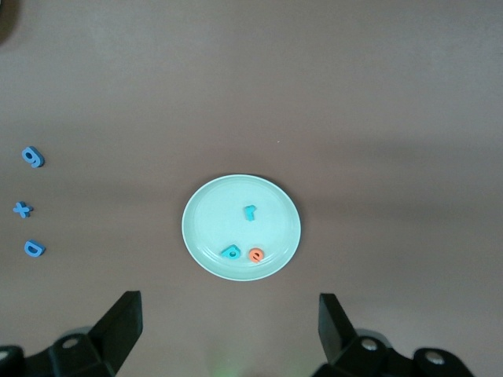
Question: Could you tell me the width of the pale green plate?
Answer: 20 centimetres

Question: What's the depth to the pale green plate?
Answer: 53 centimetres

